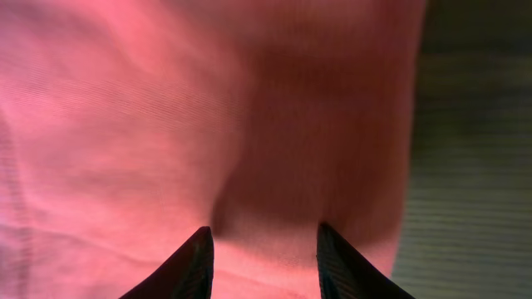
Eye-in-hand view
Question: Left of the end effector or right of it, where's the grey garment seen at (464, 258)?
Answer: right

Question: left/right + up/down from the tool axis to the red fabric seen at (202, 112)
[centimetres] Roughly is fine. Number only. Count left and down as positive.
Answer: (3, -4)

Question: Which way, up or down in the wrist camera picture, should the jaws move so they point straight at the grey garment?
Answer: down

Question: how far in front of the tool tip is the grey garment, along the approach
[centimetres] Roughly is fine. Number only.
Answer: 2

Question: Robot self-check: advance 8 centimeters in gripper direction; still short of the red fabric?
Answer: No

